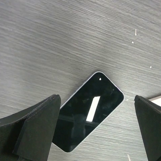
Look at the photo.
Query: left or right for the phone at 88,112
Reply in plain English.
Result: With the gripper as reference, the phone at 88,112 sits to the left.
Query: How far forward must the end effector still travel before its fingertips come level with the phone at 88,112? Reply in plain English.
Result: The gripper's remaining advance to be level with the phone at 88,112 is 0.022m.
